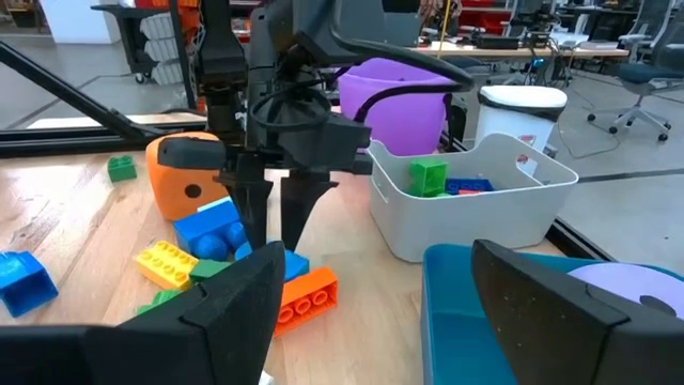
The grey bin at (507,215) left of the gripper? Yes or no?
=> no
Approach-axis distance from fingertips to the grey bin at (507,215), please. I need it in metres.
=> 0.204
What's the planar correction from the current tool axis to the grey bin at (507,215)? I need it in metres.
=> right by 0.145, then down by 0.079
